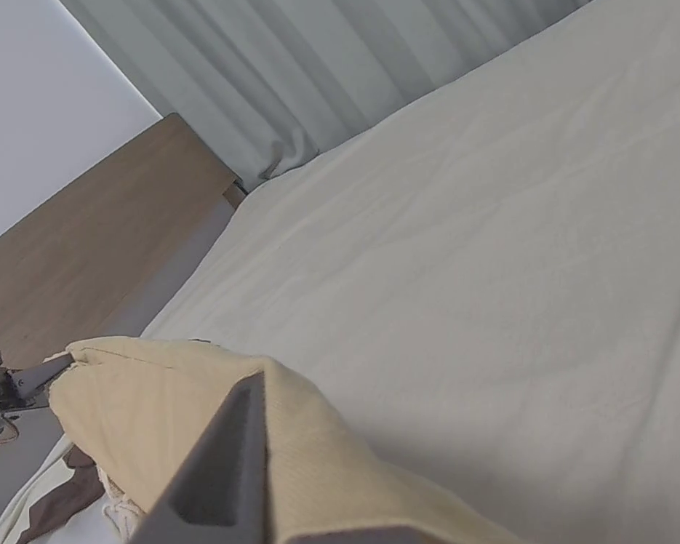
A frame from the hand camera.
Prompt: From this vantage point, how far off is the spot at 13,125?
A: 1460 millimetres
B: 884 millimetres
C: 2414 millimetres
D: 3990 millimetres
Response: B: 884 millimetres

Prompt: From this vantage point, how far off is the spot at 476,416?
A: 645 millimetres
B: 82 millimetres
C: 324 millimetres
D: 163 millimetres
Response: C: 324 millimetres

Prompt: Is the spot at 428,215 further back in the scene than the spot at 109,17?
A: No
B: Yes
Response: A: No

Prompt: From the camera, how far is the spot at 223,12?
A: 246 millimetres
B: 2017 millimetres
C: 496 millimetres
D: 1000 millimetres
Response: D: 1000 millimetres

